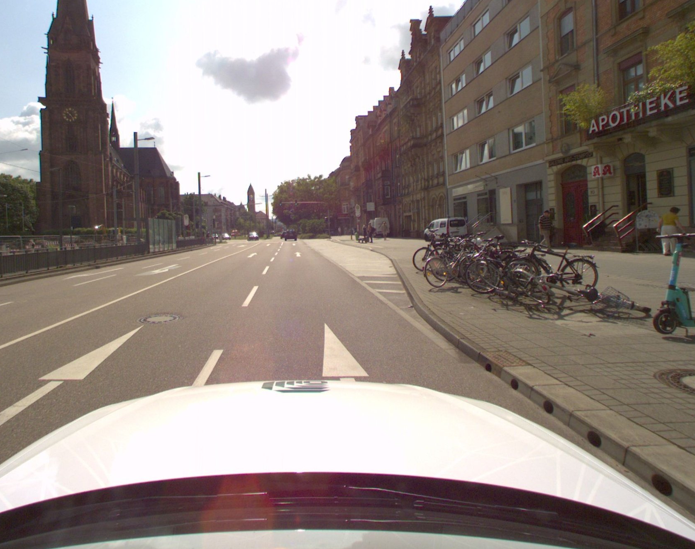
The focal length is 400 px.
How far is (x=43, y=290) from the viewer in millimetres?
11250

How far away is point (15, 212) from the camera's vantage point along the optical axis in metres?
66.5

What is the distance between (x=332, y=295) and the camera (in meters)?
9.40

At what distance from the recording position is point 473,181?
31035 mm

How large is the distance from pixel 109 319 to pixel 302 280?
20.2 feet

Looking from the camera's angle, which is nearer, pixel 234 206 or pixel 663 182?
pixel 663 182

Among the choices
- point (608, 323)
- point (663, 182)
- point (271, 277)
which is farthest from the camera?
point (663, 182)

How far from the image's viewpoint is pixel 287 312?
24.4 feet

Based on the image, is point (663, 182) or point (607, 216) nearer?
point (663, 182)

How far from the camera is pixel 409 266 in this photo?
13.9 metres

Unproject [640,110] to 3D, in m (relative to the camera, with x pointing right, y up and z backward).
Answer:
(10.23, 5.83, -15.41)

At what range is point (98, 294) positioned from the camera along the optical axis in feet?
32.1

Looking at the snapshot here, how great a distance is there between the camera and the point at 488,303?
7614 millimetres

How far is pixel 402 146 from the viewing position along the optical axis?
142 ft

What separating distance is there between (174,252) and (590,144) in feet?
96.4

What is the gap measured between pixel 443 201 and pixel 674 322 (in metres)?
32.6

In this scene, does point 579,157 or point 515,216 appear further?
point 515,216

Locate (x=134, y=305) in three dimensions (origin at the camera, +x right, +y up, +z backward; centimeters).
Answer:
(-449, -66, -800)

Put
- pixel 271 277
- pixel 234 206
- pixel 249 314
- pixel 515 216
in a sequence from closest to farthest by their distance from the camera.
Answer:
1. pixel 249 314
2. pixel 271 277
3. pixel 515 216
4. pixel 234 206

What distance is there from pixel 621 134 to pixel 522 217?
31.3ft

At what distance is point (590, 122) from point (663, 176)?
3.50m

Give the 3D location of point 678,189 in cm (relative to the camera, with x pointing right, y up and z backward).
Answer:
(1145, 306, -1581)

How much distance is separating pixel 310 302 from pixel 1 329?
5.54 metres
